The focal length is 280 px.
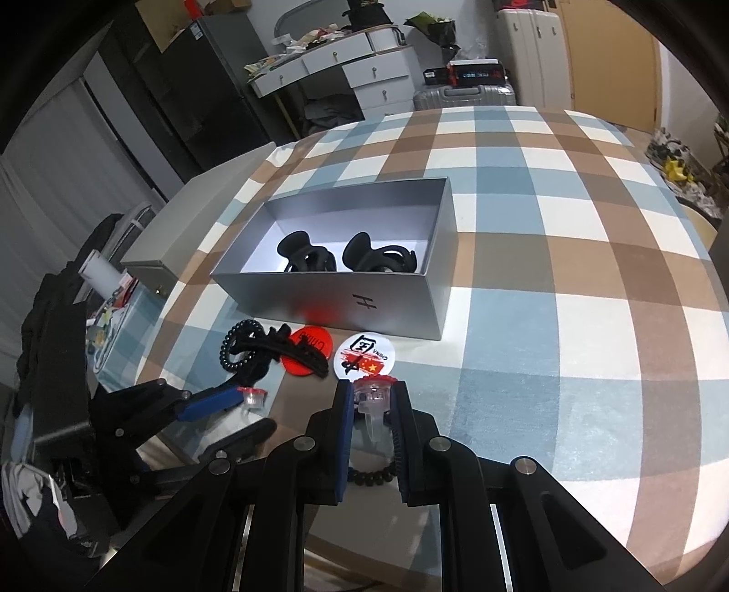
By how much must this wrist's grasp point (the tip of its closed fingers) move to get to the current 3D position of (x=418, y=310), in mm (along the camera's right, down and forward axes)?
(24, -40, 27)

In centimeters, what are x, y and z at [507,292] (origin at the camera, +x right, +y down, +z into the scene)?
(9.5, -1.7, 18.2)

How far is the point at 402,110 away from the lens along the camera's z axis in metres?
1.22

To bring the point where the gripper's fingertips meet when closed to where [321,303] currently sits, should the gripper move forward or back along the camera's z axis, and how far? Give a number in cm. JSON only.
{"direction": "forward", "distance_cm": 5.5}

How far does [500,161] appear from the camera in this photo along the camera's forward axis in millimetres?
276

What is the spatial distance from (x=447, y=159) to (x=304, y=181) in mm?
223

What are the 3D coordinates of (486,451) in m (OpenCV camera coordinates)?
(0.062, 0.074, 0.132)

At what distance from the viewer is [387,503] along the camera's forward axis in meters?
0.13

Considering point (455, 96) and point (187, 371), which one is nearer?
point (187, 371)

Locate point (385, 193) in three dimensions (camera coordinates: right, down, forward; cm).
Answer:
(0.9, -9.5, 20.3)

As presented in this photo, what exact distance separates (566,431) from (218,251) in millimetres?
448

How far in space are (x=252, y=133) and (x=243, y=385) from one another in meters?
1.98

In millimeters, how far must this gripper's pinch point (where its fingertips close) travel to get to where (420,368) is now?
53

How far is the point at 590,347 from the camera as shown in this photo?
140mm

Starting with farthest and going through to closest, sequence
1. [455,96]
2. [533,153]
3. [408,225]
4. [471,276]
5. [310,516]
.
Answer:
[455,96]
[533,153]
[408,225]
[471,276]
[310,516]

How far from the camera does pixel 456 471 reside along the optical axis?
0.06m

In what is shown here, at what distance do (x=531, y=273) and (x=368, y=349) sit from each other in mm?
133

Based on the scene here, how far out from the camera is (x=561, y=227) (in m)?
0.20

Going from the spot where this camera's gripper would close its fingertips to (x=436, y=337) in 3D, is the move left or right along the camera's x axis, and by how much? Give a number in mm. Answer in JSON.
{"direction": "right", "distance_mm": 40}

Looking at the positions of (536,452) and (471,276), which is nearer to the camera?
(536,452)

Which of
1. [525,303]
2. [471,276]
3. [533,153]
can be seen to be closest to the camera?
[525,303]

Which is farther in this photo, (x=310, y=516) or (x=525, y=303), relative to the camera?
(x=525, y=303)

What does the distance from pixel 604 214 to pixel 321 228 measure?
0.920 feet

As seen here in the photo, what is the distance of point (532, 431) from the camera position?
5.08 inches

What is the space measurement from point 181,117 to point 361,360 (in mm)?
2507

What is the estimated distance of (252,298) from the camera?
21.6 centimetres

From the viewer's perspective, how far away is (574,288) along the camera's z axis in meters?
0.17
